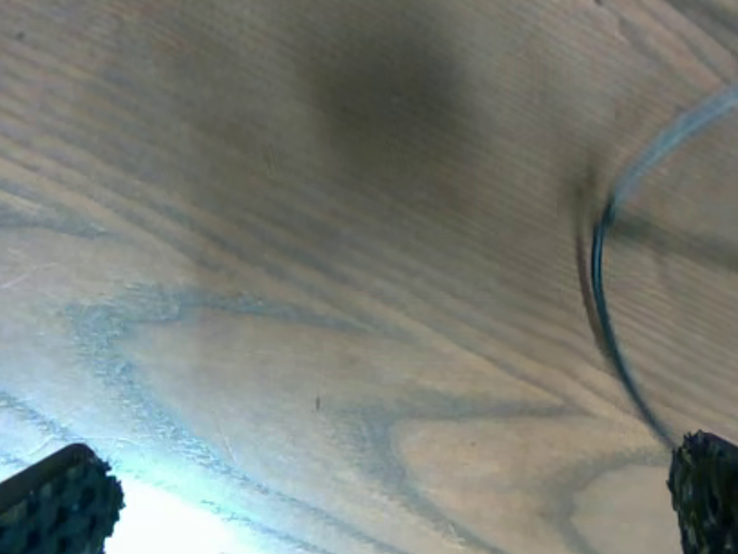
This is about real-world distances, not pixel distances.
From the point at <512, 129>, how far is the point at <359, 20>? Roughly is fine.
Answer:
8 cm
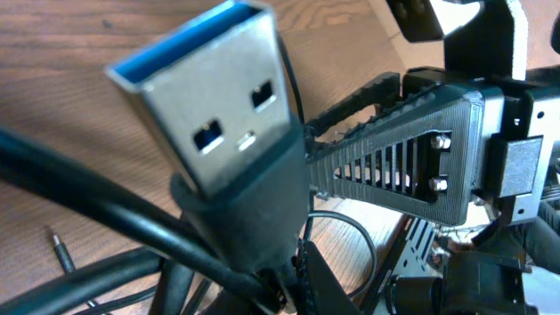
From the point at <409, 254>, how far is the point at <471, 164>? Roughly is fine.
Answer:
37 cm
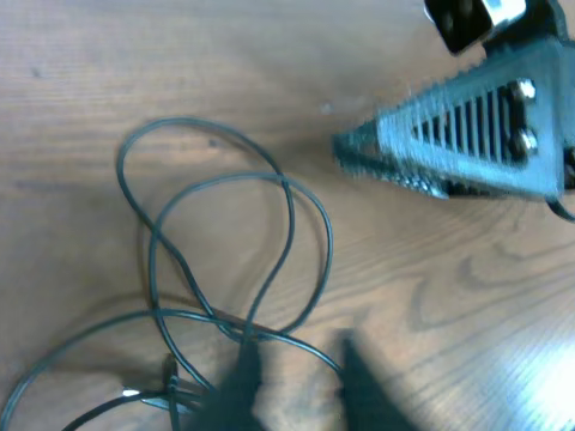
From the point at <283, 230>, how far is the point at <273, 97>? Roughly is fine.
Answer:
16 cm
